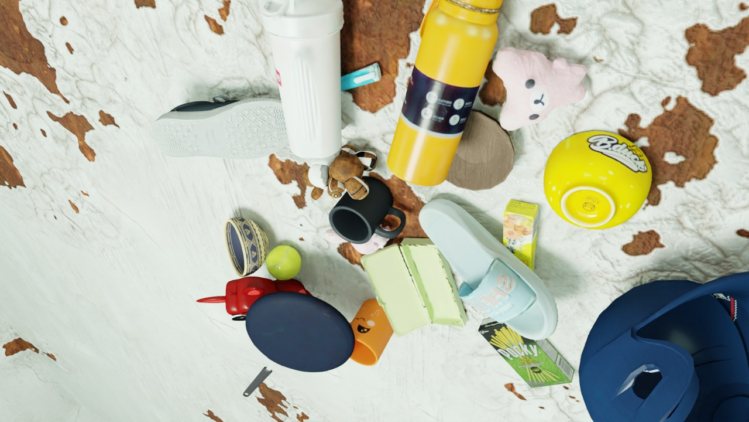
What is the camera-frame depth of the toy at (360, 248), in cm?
85.8
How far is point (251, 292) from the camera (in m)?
0.964
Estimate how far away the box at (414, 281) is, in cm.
89.3
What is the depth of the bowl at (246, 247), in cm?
101.6
